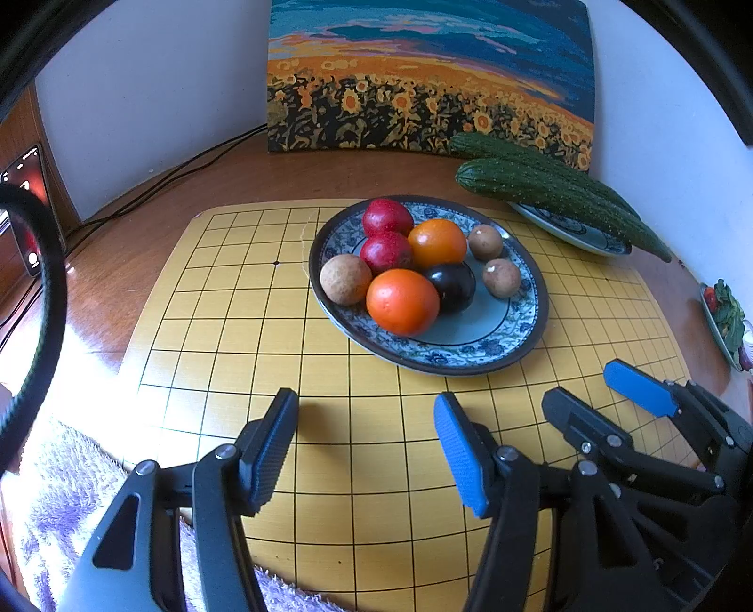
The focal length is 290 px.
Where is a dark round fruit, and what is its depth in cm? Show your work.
Position in the image: (453, 281)
Endpoints: (444, 263), (464, 309)
Size in the image = √((464 - 444)² + (309 - 263)²) = 50 px
True size ≈ 2.6 cm
Distance from the camera = focal length · true size / size in the image = 290 · 2.6 / 50 = 15.1 cm
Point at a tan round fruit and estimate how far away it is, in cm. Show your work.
Position in the image: (346, 275)
Endpoints: (332, 258), (360, 301)
Size in the image = √((360 - 332)² + (301 - 258)²) = 51 px
True size ≈ 2.5 cm
Distance from the camera = focal length · true size / size in the image = 290 · 2.5 / 51 = 14.2 cm
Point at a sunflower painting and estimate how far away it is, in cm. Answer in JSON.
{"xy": [406, 75], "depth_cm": 25.6}
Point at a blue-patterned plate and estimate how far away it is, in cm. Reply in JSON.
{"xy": [482, 338], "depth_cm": 14.6}
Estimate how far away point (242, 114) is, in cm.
31.2
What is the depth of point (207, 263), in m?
0.179
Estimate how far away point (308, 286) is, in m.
0.168
